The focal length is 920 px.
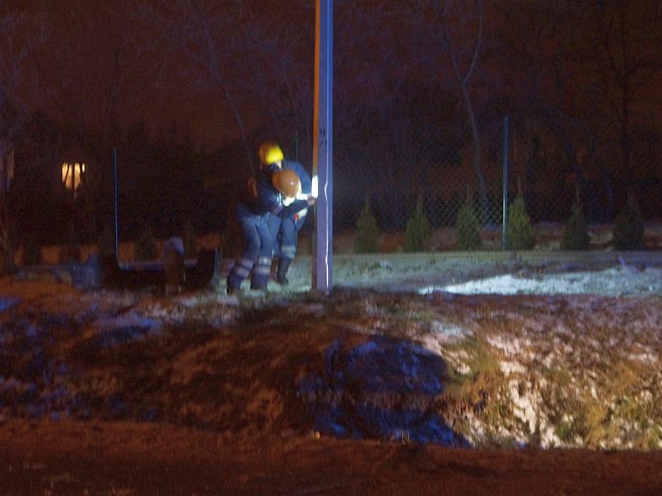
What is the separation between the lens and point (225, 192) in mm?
23420

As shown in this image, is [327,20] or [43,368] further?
[327,20]

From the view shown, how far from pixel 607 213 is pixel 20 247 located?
40.3 ft

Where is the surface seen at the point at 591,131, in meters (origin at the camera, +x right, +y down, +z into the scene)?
(6.86, -3.07, 24.20)

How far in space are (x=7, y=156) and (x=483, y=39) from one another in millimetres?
10566

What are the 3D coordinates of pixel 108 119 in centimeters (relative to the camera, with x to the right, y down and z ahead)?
(-535, -309, 2223)

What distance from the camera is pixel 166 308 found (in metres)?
9.22

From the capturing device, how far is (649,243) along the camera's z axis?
15411 millimetres

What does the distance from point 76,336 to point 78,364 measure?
67cm

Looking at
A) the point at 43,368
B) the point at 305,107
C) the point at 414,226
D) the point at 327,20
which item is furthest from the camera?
the point at 305,107

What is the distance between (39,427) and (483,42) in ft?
53.4

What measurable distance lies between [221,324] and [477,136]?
35.3 feet

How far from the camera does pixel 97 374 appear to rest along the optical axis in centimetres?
764

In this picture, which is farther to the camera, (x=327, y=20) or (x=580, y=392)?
(x=327, y=20)

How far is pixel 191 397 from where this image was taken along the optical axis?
7048 mm

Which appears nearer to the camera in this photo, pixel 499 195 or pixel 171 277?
pixel 171 277

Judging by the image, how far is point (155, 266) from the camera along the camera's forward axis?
11840 millimetres

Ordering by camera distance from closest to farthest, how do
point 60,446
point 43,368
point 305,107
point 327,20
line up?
1. point 60,446
2. point 43,368
3. point 327,20
4. point 305,107

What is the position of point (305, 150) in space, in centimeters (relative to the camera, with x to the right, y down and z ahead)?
(-48, -184, 1741)

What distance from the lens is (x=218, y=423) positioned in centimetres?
664

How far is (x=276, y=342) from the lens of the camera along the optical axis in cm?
768

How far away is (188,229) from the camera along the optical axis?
54.7 feet

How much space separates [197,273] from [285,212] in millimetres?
1294
